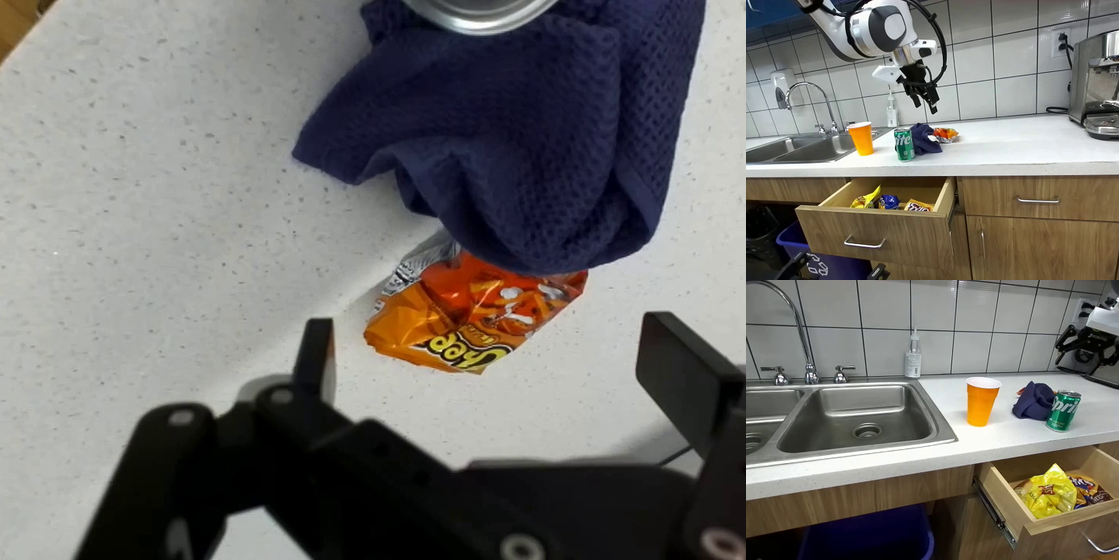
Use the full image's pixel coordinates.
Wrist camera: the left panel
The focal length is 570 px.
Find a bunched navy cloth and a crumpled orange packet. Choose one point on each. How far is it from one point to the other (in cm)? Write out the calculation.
Bunched navy cloth: at (523, 133), depth ≈ 22.4 cm
Crumpled orange packet: at (473, 314), depth ≈ 29.6 cm
Gap in the image plane ≈ 7.6 cm
Depth gap = 29.6 − 22.4 = 7.2 cm
Straight-line distance = √(gap in the image plane² + depth gap²) = √(7.6² + 7.2²) = 10.5 cm
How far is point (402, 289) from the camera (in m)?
0.314
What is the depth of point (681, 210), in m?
0.355
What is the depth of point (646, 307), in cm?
41.1
